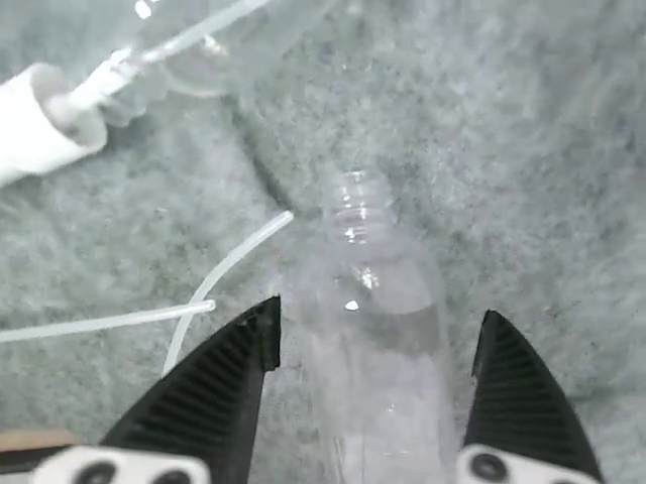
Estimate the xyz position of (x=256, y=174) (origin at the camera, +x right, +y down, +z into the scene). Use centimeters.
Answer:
(-2.3, -2.1, 13.8)

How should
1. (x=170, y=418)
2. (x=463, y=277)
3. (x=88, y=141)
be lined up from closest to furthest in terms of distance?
1. (x=170, y=418)
2. (x=88, y=141)
3. (x=463, y=277)

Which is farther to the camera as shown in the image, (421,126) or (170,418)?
(421,126)

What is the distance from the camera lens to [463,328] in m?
0.158

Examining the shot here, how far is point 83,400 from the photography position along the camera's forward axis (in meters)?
0.158

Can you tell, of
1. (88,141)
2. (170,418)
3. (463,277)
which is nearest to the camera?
(170,418)

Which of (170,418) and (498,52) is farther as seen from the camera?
(498,52)

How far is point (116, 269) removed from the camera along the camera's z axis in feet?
0.471

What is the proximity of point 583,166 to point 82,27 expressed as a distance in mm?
152

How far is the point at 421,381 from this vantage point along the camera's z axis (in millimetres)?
159

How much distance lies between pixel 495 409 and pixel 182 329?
0.103 metres

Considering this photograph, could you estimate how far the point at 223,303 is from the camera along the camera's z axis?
149mm

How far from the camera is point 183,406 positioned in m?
0.092

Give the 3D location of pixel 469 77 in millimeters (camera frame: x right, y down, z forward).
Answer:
(40, -49, 134)

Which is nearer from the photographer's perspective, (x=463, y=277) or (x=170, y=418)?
(x=170, y=418)

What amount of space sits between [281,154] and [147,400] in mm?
77

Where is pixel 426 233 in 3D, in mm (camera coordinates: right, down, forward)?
(30, -3, 147)

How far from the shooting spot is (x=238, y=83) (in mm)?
130

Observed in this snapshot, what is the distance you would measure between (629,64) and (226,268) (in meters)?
0.138

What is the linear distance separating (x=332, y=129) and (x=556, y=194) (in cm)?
7.5

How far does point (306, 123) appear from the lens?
5.29 inches

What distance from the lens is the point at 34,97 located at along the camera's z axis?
11.0cm
